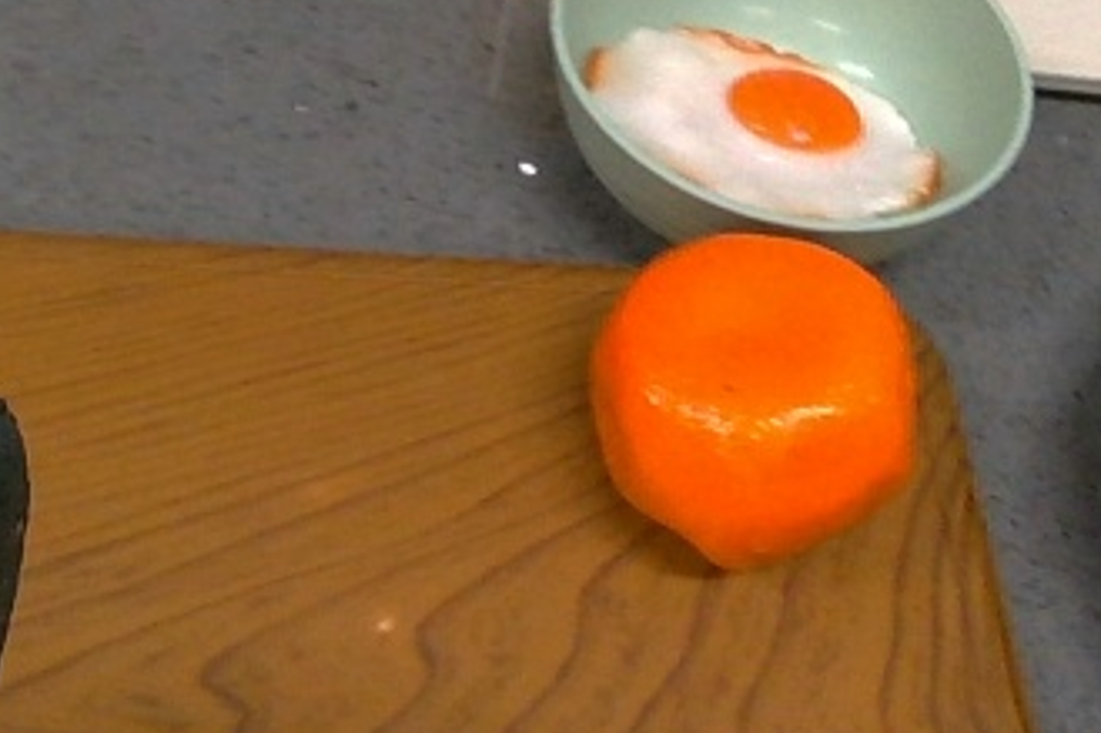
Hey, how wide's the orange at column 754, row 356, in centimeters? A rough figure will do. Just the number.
7
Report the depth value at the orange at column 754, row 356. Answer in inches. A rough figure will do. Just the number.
12
